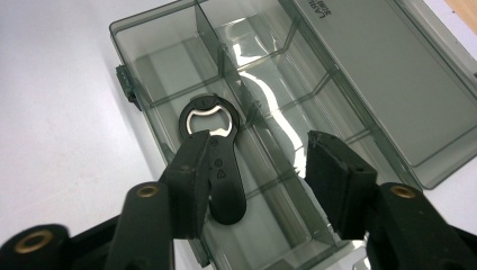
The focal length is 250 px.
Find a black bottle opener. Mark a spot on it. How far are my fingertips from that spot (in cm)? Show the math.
Where the fingertips would meet: pixel (257, 149), depth ≈ 11.2 cm
Black bottle opener: pixel (227, 203), depth ≈ 16.9 cm
Ahead = object depth - fingertip depth = 16.9 - 11.2 = 5.7 cm
Right of the fingertips ≈ -1.6 cm
Down from the fingertips ≈ 4.1 cm
Straight-line distance = √(ahead² + right² + down²) = √(5.7² + (-1.6)² + 4.1²) = 7.2 cm
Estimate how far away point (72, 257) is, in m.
0.056
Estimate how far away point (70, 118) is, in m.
0.189
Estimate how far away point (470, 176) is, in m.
0.195
